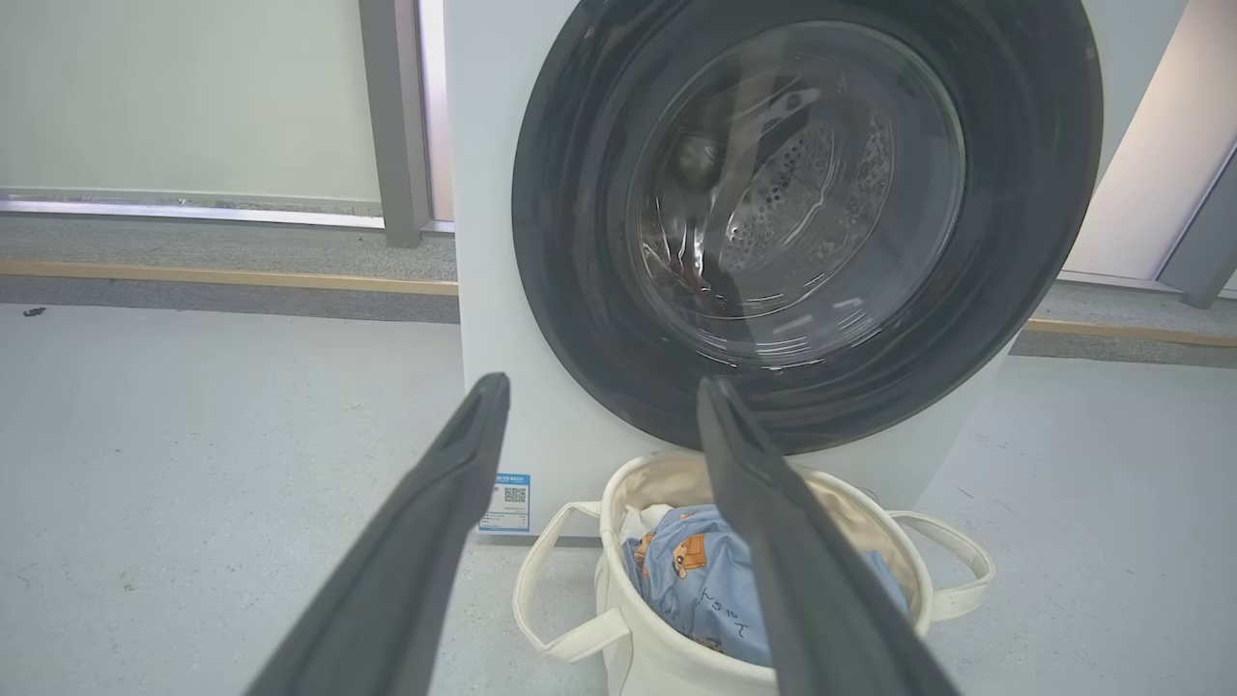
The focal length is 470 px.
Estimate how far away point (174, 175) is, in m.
1.07
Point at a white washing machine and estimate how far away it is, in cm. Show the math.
Position in the image: (775, 180)
Edges: (458, 266), (1060, 266)
Span in pixels = 1060 - 458 = 602 px
Actual span ~ 51.0 cm
Distance from the camera = focal length * actual span / span in pixels = 470 * 51.0 / 602 = 39.8 cm
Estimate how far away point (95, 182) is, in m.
1.06
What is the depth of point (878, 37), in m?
0.34
